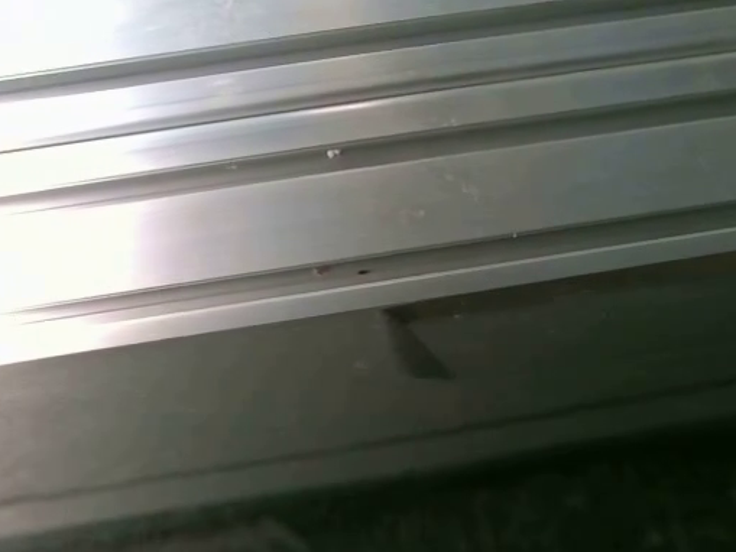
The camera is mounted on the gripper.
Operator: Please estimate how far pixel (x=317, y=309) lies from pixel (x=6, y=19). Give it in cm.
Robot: 14.9 centimeters
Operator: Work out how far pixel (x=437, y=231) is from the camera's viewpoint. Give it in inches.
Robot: 8.3 inches
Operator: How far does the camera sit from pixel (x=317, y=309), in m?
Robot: 0.214 meters
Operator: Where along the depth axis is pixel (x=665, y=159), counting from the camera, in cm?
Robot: 20.8 centimeters
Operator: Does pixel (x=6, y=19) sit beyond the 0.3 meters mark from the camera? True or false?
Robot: false
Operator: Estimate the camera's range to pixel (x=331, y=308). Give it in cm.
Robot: 21.4 centimeters
